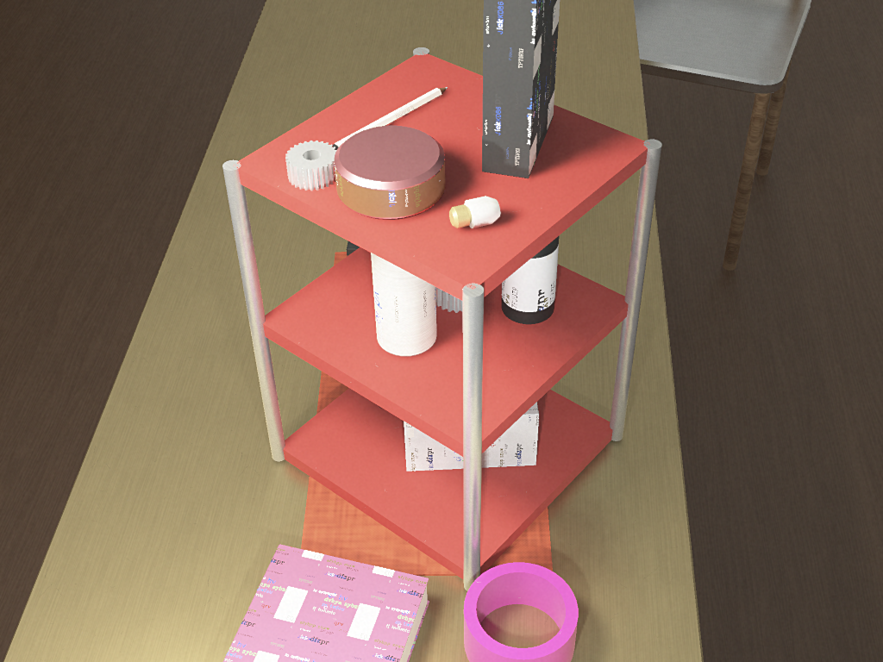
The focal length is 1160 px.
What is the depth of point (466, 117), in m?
0.99
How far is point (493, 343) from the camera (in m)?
1.02
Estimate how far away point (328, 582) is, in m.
1.02
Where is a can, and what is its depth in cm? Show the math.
Location: (390, 172)
Endpoints: (335, 172), (444, 172)
Apparent span = 444 - 335 = 109 px
Real span: about 8.3 cm
Distance = focal length * real span / apparent span = 1160 * 8.3 / 109 = 88.3 cm
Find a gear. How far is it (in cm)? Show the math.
Location: (311, 165)
Endpoints: (286, 165), (334, 165)
Apparent span = 334 - 286 = 48 px
Real span: about 3.7 cm
Distance = focal length * real span / apparent span = 1160 * 3.7 / 48 = 89.4 cm
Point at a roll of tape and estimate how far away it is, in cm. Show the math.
Location: (520, 591)
Endpoints: (464, 612), (577, 612)
Apparent span = 577 - 464 = 113 px
Real span: about 9.6 cm
Distance = focal length * real span / apparent span = 1160 * 9.6 / 113 = 98.5 cm
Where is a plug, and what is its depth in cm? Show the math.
Location: (475, 213)
Endpoints: (449, 218), (499, 207)
Apparent span = sqrt((499 - 449)^2 + (218 - 207)^2) = 51 px
Real span: about 3.8 cm
Distance = focal length * real span / apparent span = 1160 * 3.8 / 51 = 86.4 cm
